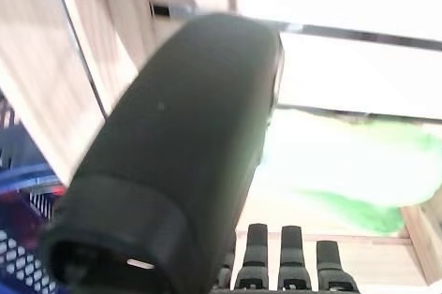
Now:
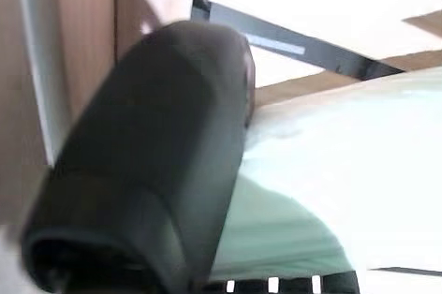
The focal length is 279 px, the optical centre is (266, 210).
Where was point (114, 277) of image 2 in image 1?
on the gripper
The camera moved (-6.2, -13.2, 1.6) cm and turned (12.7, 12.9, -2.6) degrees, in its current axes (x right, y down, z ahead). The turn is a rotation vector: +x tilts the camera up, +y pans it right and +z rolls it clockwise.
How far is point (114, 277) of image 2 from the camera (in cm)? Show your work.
Match in image 1: it moves with the camera, so can't triangulate
Depth by eye ≈ 5.4 cm
